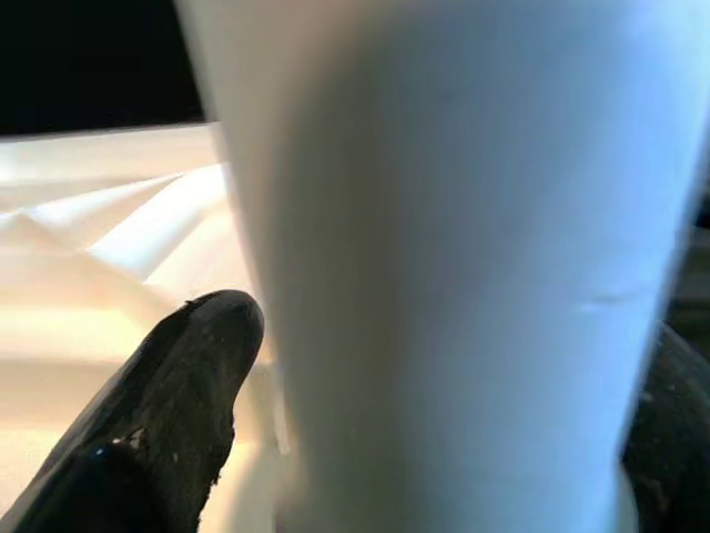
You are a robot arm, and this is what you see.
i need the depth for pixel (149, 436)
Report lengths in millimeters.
It's roughly 62 mm from the lens.
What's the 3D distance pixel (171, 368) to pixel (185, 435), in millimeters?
14 mm or so.
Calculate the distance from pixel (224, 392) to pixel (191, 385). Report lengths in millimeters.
Somewhere around 11 mm.
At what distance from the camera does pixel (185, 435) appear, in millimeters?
Around 68 mm.
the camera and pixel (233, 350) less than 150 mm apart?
yep
